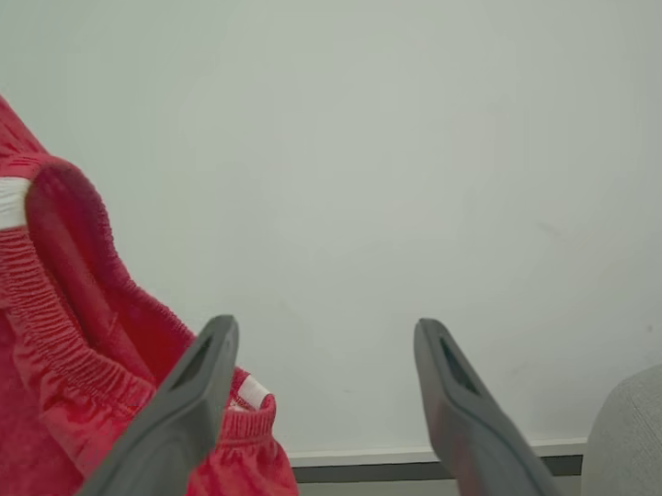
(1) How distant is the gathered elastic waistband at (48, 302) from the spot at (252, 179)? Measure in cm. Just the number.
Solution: 56.9
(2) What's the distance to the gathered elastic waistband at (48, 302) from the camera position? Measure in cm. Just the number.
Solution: 16.6
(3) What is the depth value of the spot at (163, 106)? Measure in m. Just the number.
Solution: 0.724
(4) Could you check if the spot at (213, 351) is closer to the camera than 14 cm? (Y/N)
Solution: Y
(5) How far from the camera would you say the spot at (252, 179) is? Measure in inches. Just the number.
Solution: 28.4
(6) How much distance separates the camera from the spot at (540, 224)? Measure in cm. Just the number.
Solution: 64.1
